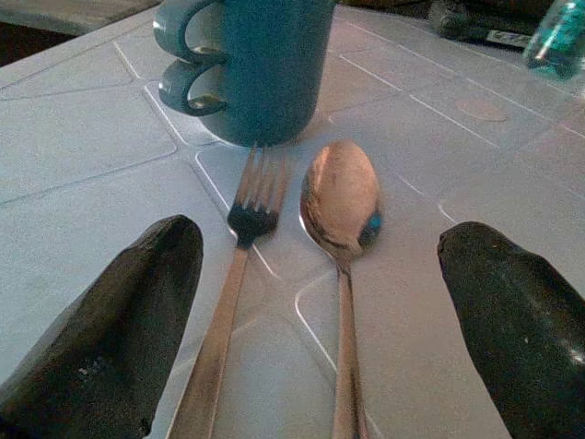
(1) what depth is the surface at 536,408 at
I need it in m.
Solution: 0.064 meters.
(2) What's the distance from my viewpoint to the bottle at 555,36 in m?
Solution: 0.384 meters.
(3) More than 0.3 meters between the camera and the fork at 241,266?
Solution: No.
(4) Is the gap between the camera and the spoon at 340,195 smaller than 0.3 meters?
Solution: Yes.
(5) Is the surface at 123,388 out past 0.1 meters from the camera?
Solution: No.
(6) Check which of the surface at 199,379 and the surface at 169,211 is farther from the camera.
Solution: The surface at 169,211.
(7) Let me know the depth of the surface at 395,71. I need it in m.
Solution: 0.353 meters.
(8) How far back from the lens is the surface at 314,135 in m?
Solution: 0.239 meters.
